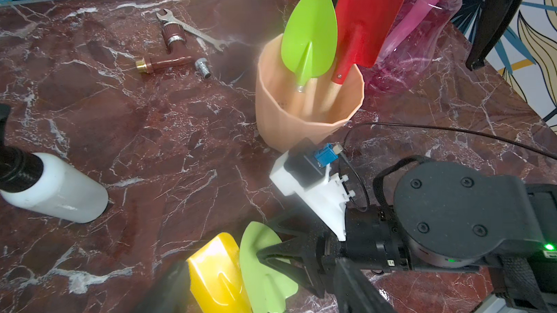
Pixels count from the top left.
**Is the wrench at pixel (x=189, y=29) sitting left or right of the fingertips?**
The answer is left.

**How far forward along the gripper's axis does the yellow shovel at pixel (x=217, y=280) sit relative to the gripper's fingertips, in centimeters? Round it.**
The yellow shovel at pixel (x=217, y=280): 11 centimeters.

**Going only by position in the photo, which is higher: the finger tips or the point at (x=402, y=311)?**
The finger tips are higher in the photo.

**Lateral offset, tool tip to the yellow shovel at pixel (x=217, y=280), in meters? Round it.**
For the yellow shovel at pixel (x=217, y=280): 0.05 meters to the left.

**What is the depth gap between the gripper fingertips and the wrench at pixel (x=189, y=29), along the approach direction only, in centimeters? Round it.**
42 centimeters or so.

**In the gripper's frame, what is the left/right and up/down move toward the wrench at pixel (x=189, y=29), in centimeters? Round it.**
The alignment correction needed for the wrench at pixel (x=189, y=29) in gripper coordinates is 13 centimeters to the left and 6 centimeters up.

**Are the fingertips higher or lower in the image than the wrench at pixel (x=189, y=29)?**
In the image, the fingertips appear lower than the wrench at pixel (x=189, y=29).

